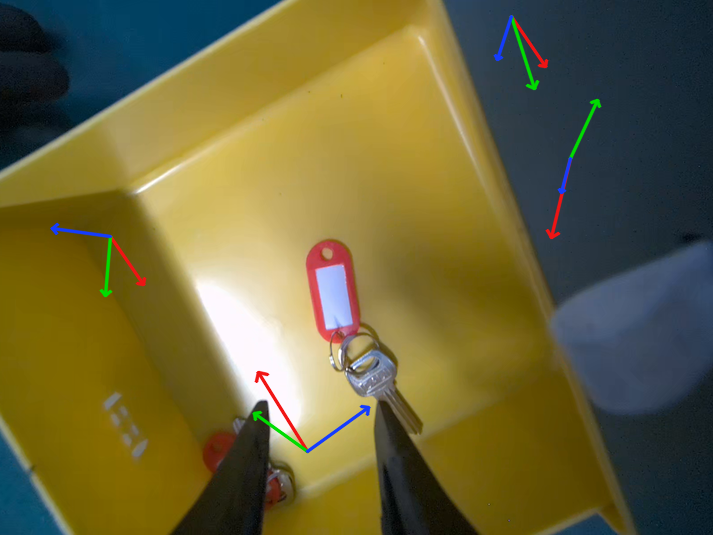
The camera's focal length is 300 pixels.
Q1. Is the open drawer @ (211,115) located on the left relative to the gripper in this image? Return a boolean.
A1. true

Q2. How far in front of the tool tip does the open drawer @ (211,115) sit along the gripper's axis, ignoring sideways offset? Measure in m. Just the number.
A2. 0.072

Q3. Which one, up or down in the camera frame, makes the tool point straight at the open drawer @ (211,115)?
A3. up

